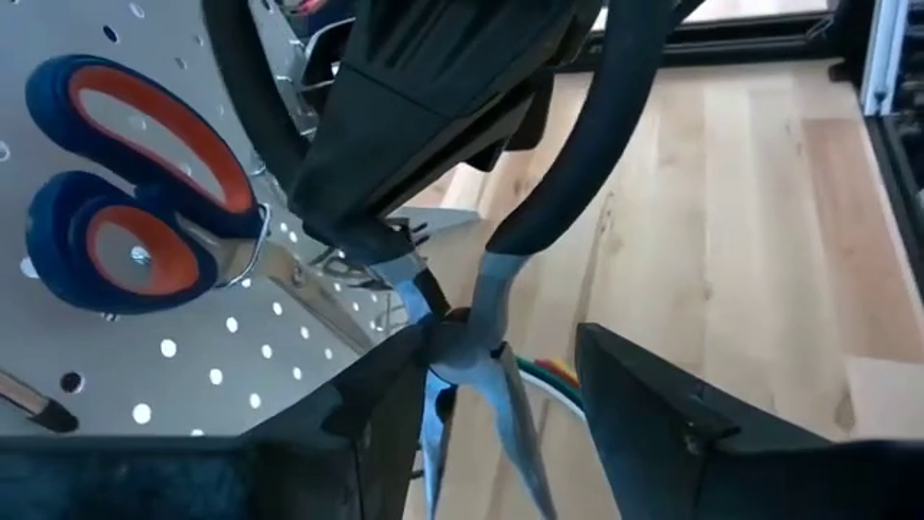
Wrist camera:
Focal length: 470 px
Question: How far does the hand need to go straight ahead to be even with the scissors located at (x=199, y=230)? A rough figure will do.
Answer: 6 cm

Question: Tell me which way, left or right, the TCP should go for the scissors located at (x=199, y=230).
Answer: Left

